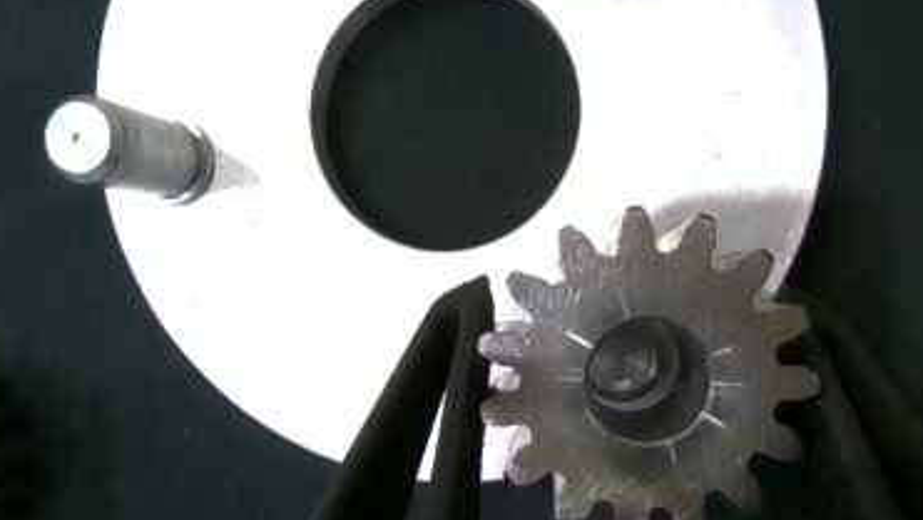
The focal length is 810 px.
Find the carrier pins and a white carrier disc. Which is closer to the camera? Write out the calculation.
Carrier pins: at (115, 145), depth ≈ 12.8 cm
White carrier disc: at (215, 317), depth ≈ 15.5 cm
Depths: 12.8 < 15.5
Answer: carrier pins
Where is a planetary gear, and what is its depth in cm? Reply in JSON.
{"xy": [643, 376], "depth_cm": 10.0}
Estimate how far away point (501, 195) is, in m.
0.152
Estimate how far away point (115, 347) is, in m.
0.166
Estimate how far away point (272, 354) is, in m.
0.154
